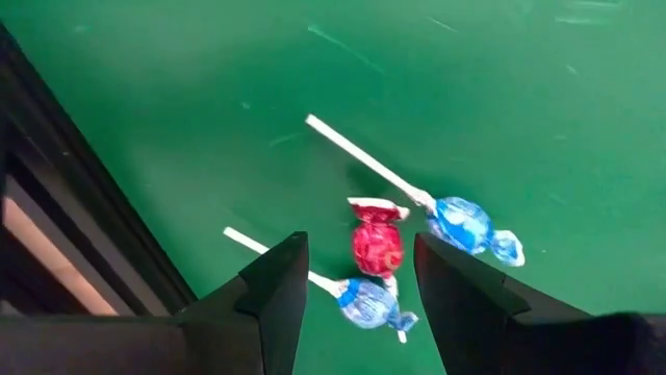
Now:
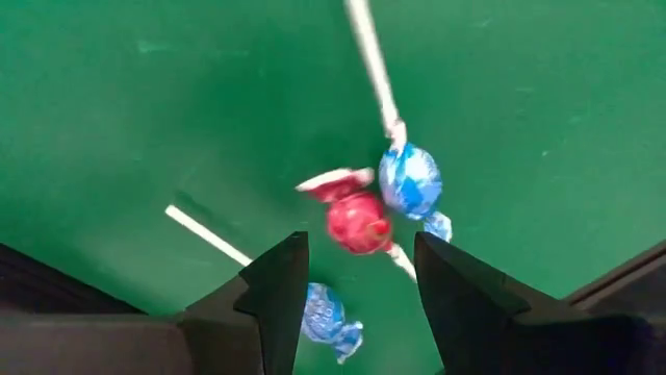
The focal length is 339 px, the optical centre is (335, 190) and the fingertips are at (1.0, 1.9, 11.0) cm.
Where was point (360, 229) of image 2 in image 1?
[379, 253]
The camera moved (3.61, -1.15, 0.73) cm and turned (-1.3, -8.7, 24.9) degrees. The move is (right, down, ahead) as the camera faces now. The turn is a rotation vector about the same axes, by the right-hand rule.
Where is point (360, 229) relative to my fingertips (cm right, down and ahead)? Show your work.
Same point in image 1: (379, 253)
Lens distortion: small
With the camera's turn undone = (379, 253) rotated by (1.3, 8.7, -24.9) degrees = (453, 211)
Disparity in x = 453 - 360 = 93 px
Pixels from centre = 453 - 335 = 118 px
Depth = (focal length × move right - pixels from centre × move ahead) / disparity = (339 × 3.61 - 118 × 0.73) / 93 = (1223.79 - 86.14) / 93 = 1137.65 / 93 = 12.2 cm
Right of the camera = (x - centre x) × depth / focal length = (360 - 335) × 12.2 / 339 = 0.9 cm
Down from the camera = (y - centre y) × depth / focal length = (229 - 190) × 12.2 / 339 = 1.4 cm
Offset = (right, down, depth) - fingertips = (0.9, 1.4, 12.2) - (1.0, 1.9, 11.0) = (-0.1, -0.5, 1.2) cm
Would the fingertips close on that exact spot? maybe
